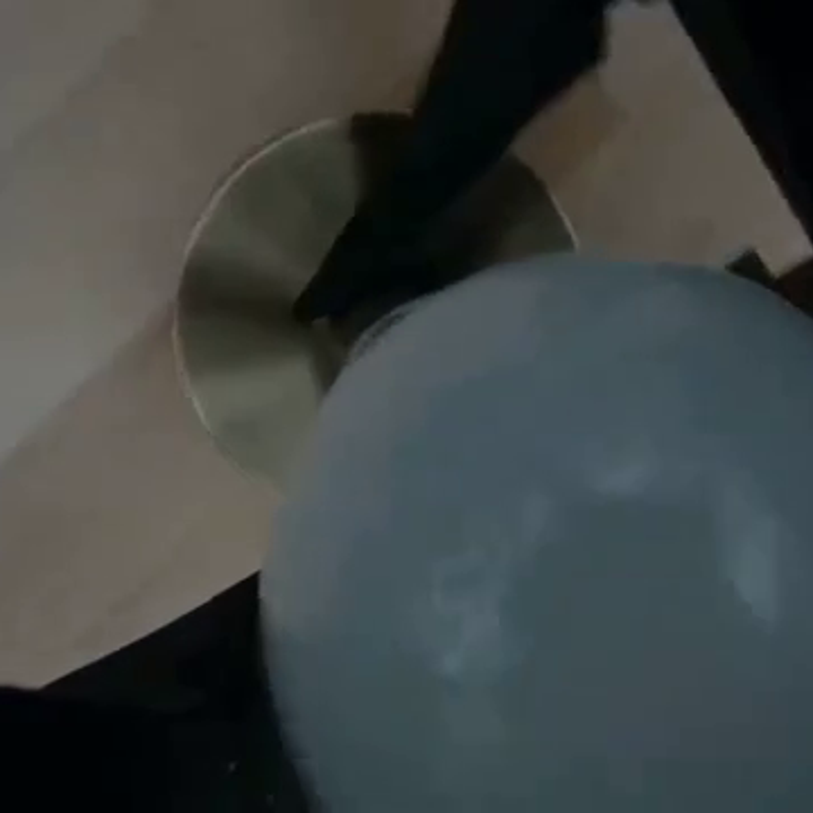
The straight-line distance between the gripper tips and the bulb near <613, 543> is 5 cm.
